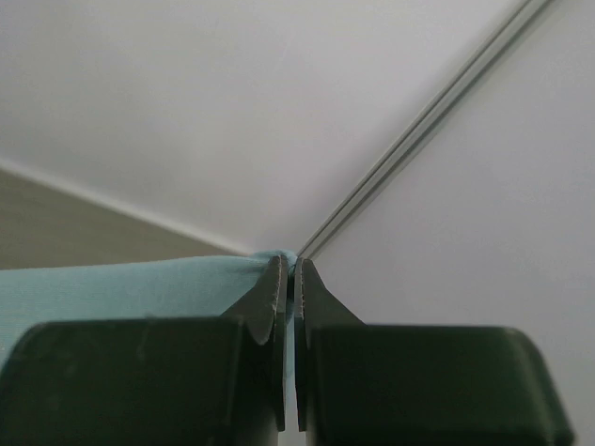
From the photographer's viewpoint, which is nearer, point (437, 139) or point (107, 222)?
point (437, 139)

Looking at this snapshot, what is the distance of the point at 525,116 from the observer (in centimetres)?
42.8

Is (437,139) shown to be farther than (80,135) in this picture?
No

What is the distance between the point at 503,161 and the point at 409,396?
47.1 cm

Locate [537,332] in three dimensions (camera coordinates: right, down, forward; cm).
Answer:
(21.6, 9.9, 32.7)

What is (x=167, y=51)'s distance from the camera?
0.524 metres

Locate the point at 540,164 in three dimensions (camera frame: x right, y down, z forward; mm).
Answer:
(259, -62, 387)

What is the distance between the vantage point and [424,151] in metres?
0.571

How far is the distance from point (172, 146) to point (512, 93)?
52.5 centimetres

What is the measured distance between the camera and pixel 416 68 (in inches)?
20.96

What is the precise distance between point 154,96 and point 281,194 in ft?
0.920

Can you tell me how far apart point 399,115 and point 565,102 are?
9.30 inches

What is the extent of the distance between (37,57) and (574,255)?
716 millimetres

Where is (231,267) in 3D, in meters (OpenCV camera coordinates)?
(-0.030, 0.020, 0.166)

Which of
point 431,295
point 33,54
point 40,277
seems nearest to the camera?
point 40,277

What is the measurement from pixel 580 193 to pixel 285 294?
1.187 feet

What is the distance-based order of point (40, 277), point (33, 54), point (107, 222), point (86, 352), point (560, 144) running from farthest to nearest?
point (107, 222)
point (33, 54)
point (560, 144)
point (40, 277)
point (86, 352)

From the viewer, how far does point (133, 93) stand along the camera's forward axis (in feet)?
1.874

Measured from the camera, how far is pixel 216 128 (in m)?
0.614

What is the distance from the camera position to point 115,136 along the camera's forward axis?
0.629m

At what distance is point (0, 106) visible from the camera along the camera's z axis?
592 millimetres

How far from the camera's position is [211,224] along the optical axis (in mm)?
784

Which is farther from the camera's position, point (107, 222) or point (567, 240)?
point (107, 222)
